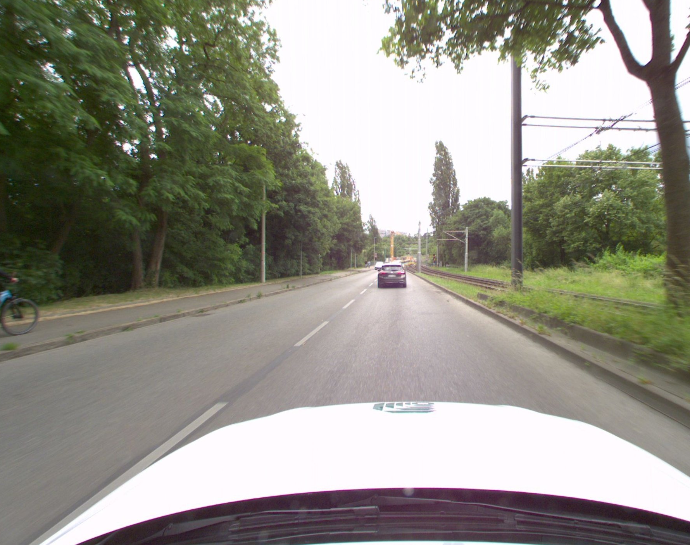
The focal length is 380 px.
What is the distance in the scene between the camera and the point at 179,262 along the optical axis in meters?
21.0

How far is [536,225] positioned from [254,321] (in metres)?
35.6

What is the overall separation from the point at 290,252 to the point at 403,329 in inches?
965

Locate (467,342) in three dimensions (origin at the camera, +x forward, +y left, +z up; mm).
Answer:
(6834, -2308, -1302)

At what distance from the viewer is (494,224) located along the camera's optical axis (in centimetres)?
5605

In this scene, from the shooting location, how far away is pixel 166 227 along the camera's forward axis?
61.9 feet

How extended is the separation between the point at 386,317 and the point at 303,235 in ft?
73.1

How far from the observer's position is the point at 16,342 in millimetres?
7746

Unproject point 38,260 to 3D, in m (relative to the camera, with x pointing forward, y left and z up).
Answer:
(12.74, 9.04, 0.39)

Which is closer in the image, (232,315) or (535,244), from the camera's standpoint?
(232,315)

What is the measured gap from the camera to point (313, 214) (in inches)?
1012

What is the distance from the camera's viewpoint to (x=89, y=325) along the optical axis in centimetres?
994

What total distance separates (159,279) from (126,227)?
397 centimetres

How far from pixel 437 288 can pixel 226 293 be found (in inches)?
445

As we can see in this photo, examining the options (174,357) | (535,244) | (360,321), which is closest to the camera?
(174,357)

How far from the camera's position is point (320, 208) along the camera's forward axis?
3015cm

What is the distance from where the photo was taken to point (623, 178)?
29.9m

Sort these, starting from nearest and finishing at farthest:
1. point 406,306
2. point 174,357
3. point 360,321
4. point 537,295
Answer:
1. point 174,357
2. point 537,295
3. point 360,321
4. point 406,306

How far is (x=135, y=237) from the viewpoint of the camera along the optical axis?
56.3 feet

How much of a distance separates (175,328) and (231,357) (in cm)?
406

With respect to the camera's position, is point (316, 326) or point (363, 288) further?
point (363, 288)

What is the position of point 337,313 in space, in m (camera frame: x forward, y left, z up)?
(12.02, 0.16, -1.25)

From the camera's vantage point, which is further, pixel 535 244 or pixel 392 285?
pixel 535 244
